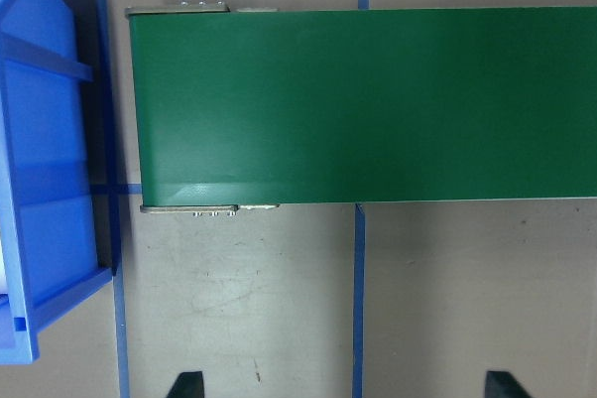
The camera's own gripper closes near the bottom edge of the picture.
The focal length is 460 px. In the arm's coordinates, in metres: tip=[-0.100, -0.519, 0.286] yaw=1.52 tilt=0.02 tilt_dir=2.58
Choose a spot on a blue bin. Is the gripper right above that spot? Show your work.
Blue bin: pixel (47, 270)
Where the gripper would land: (325, 244)
Error right in the image ≈ -0.222 m
Error up in the image ≈ -0.002 m
Image right, in the arm's axes = (cos(yaw), sin(yaw)) = (cos(1.52), sin(1.52)) = (0.051, 0.999)
Image up, in the arm's axes = (-sin(yaw), cos(yaw)) = (-0.999, 0.051)
Move = error right · image right + error up · image up = -0.222 · (0.051, 0.999) + (-0.002) · (-0.999, 0.051) = (-0.009, -0.222) m
New position = tip + move = (-0.100, -0.519) + (-0.009, -0.222) = (-0.109, -0.741) m
Length of the move = √((-0.009)² + (-0.222)²) = 0.222 m
Lined up (within 0.02 m)? 0.222 ≥ 0.02, so no
